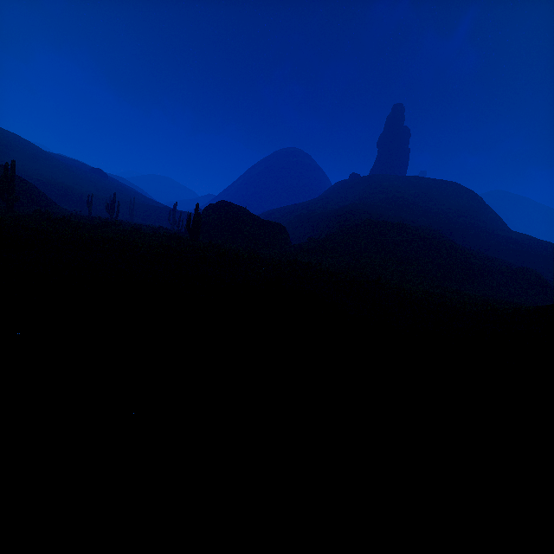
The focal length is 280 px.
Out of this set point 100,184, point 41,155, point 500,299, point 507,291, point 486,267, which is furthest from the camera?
point 100,184

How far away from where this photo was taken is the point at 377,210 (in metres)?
49.9

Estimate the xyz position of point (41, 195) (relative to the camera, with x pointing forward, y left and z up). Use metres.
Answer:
(32.59, 27.65, 9.63)

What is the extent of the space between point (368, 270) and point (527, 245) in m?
44.4

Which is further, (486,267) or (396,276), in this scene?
(486,267)

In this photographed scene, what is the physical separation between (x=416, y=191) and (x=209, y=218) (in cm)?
5274

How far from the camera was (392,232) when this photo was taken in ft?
108

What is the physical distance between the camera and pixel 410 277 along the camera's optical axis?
80.5 feet

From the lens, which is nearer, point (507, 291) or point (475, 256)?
point (507, 291)

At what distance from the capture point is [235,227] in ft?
98.5

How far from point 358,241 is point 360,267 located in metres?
10.0

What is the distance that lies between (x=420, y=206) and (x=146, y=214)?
61.2 meters

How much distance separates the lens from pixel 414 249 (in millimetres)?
31188

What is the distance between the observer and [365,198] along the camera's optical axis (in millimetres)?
61250

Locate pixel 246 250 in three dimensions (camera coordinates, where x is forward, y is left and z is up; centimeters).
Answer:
(2192, 243, 209)

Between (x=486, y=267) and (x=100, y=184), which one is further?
(x=100, y=184)

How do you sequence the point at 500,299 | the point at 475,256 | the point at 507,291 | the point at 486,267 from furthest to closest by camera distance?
the point at 475,256
the point at 486,267
the point at 507,291
the point at 500,299

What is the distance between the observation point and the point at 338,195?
74.9 meters

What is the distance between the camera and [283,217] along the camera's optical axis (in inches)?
2625

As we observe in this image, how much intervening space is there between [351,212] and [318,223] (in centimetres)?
638

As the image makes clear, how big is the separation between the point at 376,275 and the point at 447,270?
1211 centimetres

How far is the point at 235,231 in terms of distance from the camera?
29.9 m

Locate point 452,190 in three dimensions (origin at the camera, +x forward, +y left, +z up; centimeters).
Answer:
(6606, -4181, 2075)
